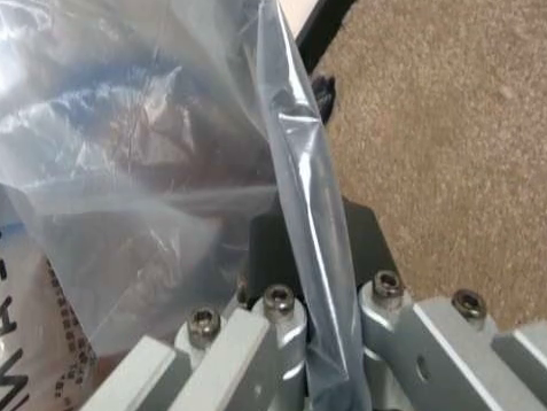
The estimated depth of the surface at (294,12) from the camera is 46 cm.
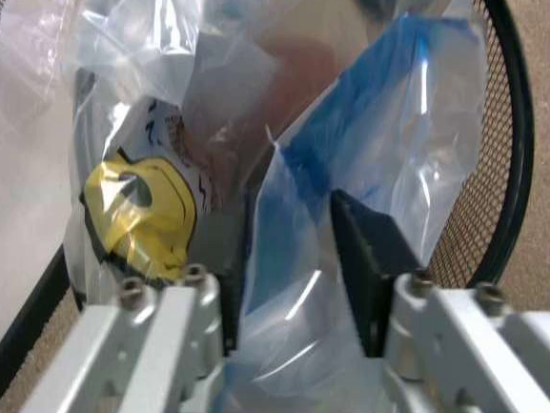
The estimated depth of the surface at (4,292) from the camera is 42 cm.
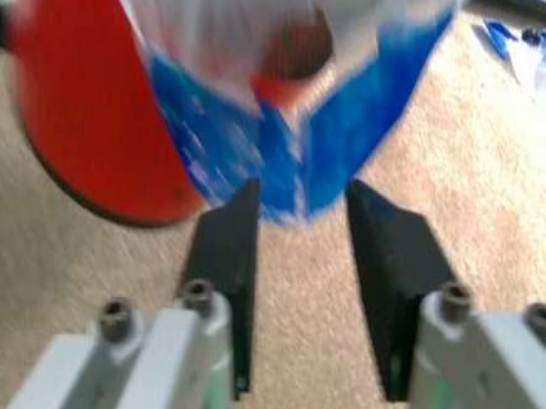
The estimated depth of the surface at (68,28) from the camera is 23 cm.
